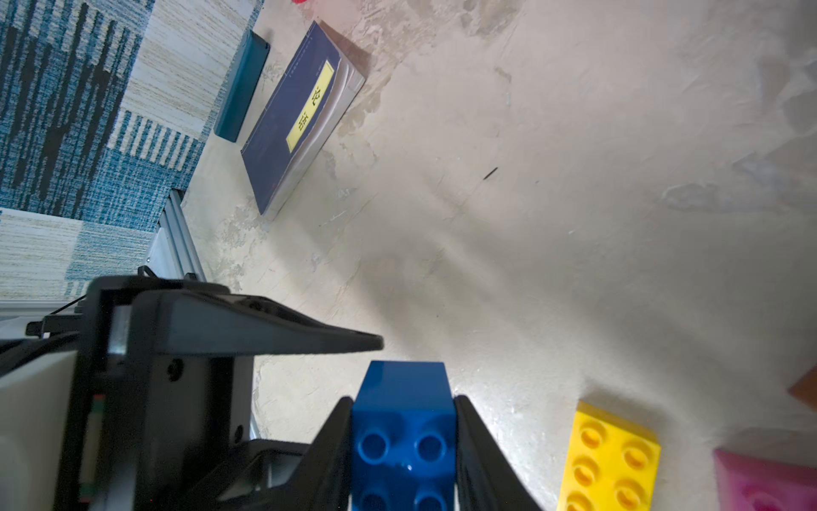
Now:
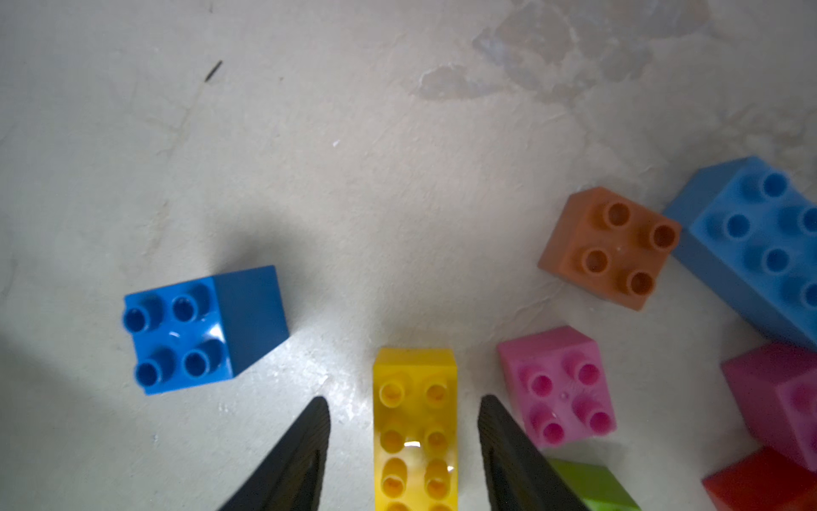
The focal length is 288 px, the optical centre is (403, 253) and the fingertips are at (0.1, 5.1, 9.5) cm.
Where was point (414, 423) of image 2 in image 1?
[609, 473]
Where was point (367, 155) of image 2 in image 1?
[598, 245]
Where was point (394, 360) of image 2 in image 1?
[594, 414]
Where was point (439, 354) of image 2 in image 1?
[641, 430]
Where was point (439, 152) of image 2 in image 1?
[673, 254]
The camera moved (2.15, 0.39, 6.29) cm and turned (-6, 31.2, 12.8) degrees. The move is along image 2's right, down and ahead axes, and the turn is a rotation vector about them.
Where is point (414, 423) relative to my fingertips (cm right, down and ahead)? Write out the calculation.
Same point in image 1: (609, 473)
Lens distortion: small
With the camera's turn undone = (609, 473) rotated by (6, -31.2, -12.8) degrees = (449, 368)
Shift in y = 368 - 423 = -55 px
Pixels from centre = 368 - 253 = 115 px
Depth = (focal length * move down - pixels from centre * move ahead) / shift = (288 * 0.39 - 115 * 6.29) / (-55) = (112.32 - 723.35) / (-55) = -611.03 / (-55) = 11.1 cm
Right of the camera ~ 0.4 cm
Down from the camera ~ 6.1 cm
From the fingertips = (right, down, depth) - fingertips = (0.4, 6.1, 11.1) - (0.1, 5.1, 9.5) = (0.3, 1.0, 1.6) cm
Would closing now pinch that exact spot? maybe
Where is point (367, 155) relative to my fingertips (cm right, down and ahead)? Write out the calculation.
Same point in image 1: (598, 245)
Lens distortion: small
With the camera's turn undone = (598, 245) rotated by (6, -31.2, -12.8) degrees = (411, 198)
Shift in x = 411 - 367 = 44 px
Pixels from centre = 411 - 403 = 8 px
Depth = (focal length * move right - pixels from centre * move ahead) / shift = (288 * 2.15 - 8 * 6.29) / 44 = (619.2 - 50.32) / 44 = 568.88 / 44 = 12.9 cm
Right of the camera ~ -1.6 cm
Down from the camera ~ -4.1 cm
From the fingertips = (right, down, depth) - fingertips = (-1.6, -4.1, 12.9) - (0.1, 5.1, 9.5) = (-1.7, -9.2, 3.4) cm
Would closing now pinch that exact spot? no
